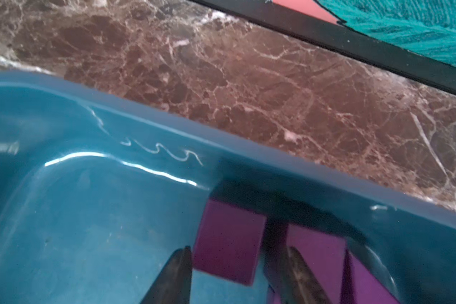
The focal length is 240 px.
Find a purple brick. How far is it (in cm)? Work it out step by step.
Pixel: (228, 227)
Opposite edges: (197, 232), (259, 251)
Size in pixels = √((259 − 197)² + (251 − 232)²) = 65 px
True size ≈ 2.8 cm
Distance from the camera = focal length × true size ÷ size in pixels = 240 × 2.8 ÷ 65 = 10.3 cm
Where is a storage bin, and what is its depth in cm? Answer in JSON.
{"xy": [40, 201], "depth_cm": 12.9}
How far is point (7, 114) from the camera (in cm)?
9.4
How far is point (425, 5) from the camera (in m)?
0.17
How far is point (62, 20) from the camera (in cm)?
16.1
